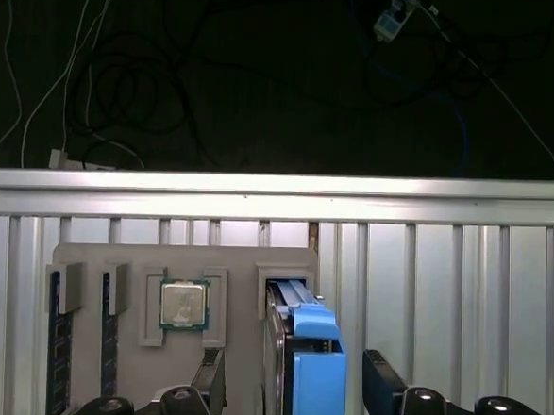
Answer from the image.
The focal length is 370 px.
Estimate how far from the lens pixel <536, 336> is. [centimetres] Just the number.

30.5

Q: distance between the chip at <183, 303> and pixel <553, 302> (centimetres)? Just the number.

30.1

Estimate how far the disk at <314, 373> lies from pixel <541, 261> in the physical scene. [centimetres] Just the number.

26.7

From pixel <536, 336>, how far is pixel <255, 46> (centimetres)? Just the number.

107.0

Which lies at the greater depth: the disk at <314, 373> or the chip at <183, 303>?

chip

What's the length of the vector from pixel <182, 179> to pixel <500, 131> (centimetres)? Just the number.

119.0

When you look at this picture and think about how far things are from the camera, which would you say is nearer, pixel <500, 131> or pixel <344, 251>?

pixel <344, 251>

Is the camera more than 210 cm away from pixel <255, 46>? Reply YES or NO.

NO

